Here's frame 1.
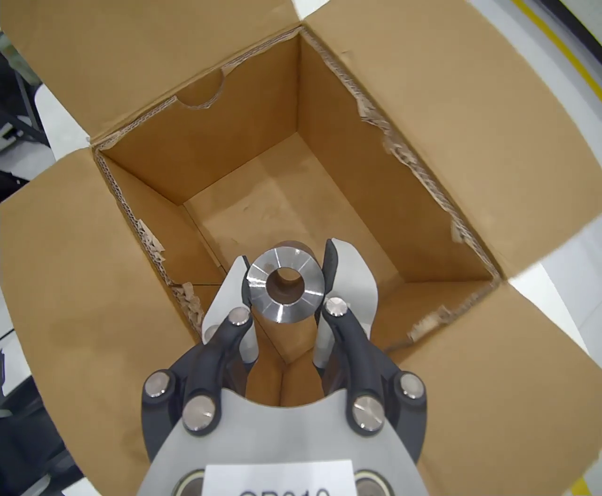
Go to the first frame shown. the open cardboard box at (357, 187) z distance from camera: 12 inches
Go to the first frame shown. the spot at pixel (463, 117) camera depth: 8 inches
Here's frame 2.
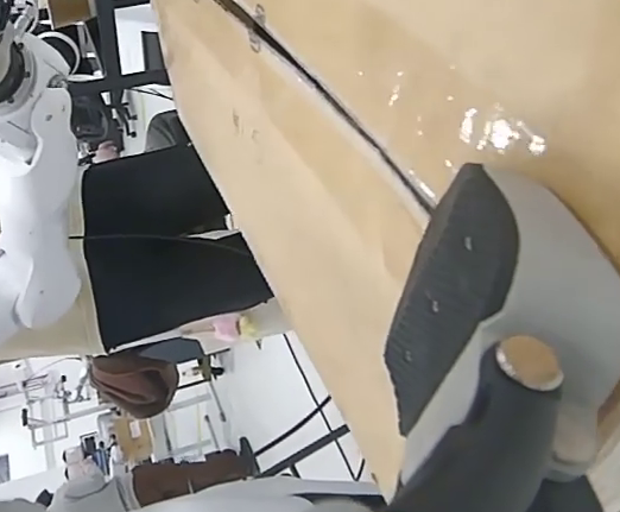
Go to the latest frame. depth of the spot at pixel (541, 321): 3 inches
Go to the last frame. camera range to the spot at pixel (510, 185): 4 inches
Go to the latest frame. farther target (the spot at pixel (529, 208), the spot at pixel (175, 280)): the spot at pixel (175, 280)
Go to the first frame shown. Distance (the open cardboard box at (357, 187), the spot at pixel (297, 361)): 10 inches
